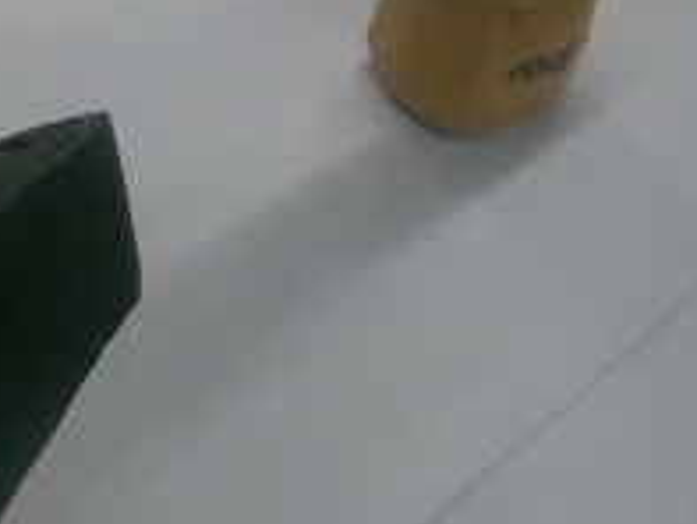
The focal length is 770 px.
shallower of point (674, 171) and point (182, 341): Point (182, 341).
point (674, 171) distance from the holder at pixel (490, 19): 10 centimeters.
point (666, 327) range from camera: 25 centimeters.
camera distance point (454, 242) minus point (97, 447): 5 centimeters.
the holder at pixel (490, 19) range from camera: 25 centimeters.
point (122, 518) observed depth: 20 centimeters.
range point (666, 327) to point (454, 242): 8 centimeters.
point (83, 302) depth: 8 centimeters.
